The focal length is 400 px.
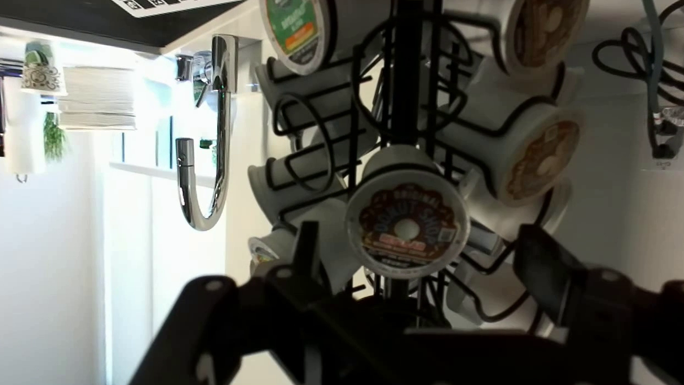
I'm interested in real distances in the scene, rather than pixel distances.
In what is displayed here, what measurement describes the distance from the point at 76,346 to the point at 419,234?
316.8 cm

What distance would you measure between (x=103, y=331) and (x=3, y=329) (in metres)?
0.527

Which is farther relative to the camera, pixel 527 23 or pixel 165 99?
pixel 165 99

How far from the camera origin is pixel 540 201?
0.629ft

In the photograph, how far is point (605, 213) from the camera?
2.489 feet

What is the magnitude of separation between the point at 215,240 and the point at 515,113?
1430 mm

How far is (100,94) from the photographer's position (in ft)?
4.020

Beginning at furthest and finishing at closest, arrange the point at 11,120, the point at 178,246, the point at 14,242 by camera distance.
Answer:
the point at 14,242
the point at 178,246
the point at 11,120

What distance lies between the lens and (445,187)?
149mm

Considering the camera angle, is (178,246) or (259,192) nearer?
(259,192)

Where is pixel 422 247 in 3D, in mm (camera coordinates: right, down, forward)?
(32, 22, 162)

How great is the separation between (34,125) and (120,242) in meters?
1.266

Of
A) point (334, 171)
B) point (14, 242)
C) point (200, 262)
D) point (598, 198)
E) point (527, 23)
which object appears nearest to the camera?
point (527, 23)

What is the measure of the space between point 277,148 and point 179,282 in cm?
116.9

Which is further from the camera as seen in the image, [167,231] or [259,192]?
[167,231]

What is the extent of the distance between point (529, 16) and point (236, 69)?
2.556ft

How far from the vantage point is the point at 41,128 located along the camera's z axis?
1291 millimetres

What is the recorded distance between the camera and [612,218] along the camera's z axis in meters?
0.751

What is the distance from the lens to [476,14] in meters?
0.169

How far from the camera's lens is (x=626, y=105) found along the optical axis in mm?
724

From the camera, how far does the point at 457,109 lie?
17.8 centimetres

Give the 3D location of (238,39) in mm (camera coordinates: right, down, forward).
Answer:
(-217, -319, 847)

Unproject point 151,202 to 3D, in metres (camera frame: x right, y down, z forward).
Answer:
(-0.917, 0.047, 1.942)
